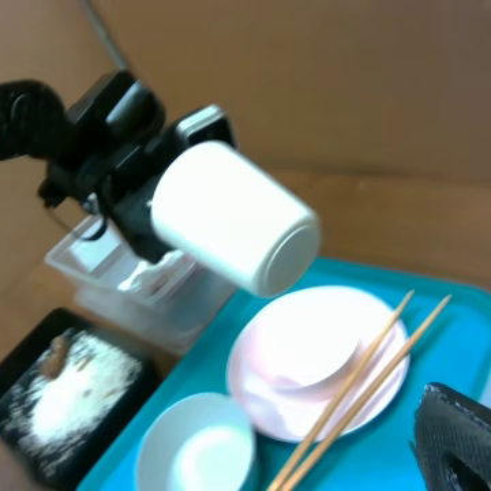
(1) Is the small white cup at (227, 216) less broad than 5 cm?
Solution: No
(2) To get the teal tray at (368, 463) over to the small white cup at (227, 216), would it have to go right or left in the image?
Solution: Left
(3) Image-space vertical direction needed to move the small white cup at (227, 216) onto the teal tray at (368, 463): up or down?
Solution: Down
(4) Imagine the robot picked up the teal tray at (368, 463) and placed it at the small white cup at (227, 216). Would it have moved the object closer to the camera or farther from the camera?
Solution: Closer
